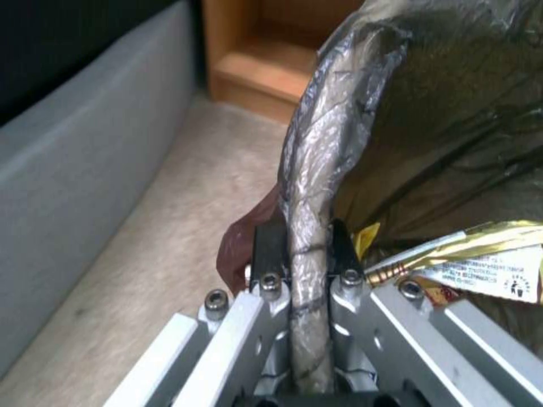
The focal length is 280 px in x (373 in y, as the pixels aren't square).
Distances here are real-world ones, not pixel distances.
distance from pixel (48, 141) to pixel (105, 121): 8.5 cm
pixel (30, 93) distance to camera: 32.3 cm
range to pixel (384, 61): 11.2 cm
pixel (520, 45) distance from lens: 12.5 cm
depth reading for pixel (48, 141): 32.2 cm
